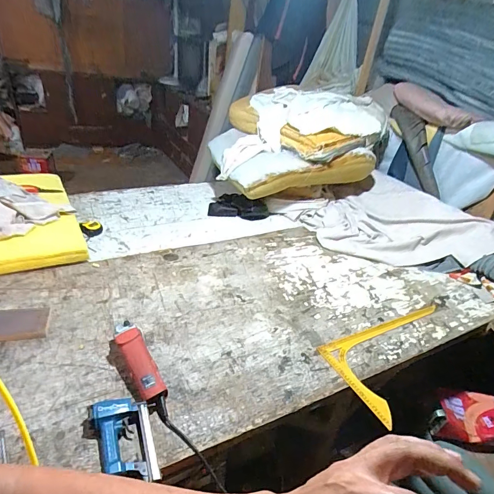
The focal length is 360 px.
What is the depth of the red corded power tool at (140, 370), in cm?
91.3
